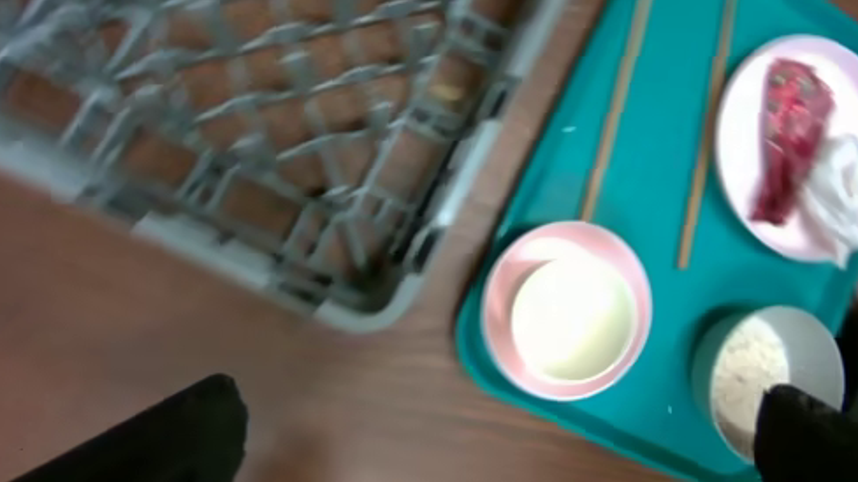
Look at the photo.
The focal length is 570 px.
Project the fingertip-to-teal plastic tray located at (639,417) vector onto the approach axis: how long is it? Answer in m. Just the number. Answer: 0.258
Project the fingertip-to-small pale pink bowl located at (561,240) vector onto the approach axis: how long is it? Answer in m. Just the number. Answer: 0.270
My fingers vs the small pale pink bowl located at (561,240): how far apart, left to right? Answer in m. Just the number. Count right as positive. Answer: +0.040
What vertical jog, in the gripper frame, puts the fingertips in line with the teal plastic tray? Answer in m. Just the number. Positive means down. Answer: +0.274
